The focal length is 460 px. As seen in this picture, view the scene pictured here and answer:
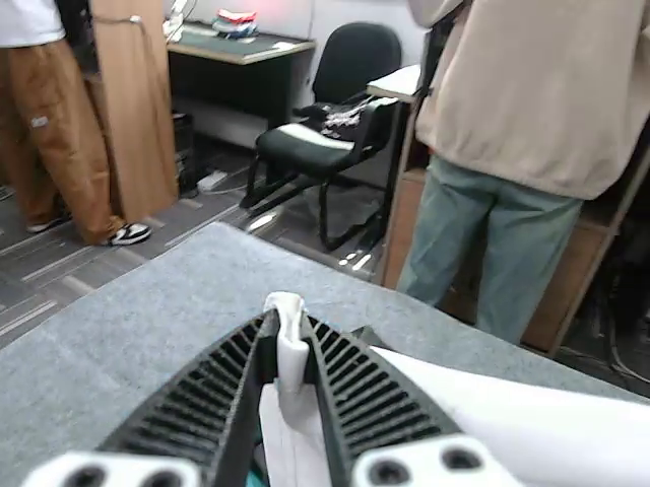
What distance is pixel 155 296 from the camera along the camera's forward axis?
569 millimetres

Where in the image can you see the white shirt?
(508, 416)

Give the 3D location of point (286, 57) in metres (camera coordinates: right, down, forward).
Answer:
(-0.131, -0.906, 2.305)

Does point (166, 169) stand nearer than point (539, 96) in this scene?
No

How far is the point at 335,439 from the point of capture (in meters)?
0.084

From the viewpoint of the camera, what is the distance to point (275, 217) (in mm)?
2121

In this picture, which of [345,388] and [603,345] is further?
[603,345]

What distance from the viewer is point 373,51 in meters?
2.087

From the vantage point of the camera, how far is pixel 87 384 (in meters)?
0.457

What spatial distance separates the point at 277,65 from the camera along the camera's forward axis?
2342mm

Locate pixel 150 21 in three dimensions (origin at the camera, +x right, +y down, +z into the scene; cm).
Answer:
(-65.7, -88.1, 188.0)

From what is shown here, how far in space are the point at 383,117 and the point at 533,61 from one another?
3.315ft

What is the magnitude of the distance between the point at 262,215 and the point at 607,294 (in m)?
1.430

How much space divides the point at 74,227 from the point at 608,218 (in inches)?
77.05

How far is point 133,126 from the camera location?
1.950 m

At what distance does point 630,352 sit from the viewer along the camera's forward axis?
1564 mm

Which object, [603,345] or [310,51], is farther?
[310,51]

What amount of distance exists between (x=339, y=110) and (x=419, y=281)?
113.7cm
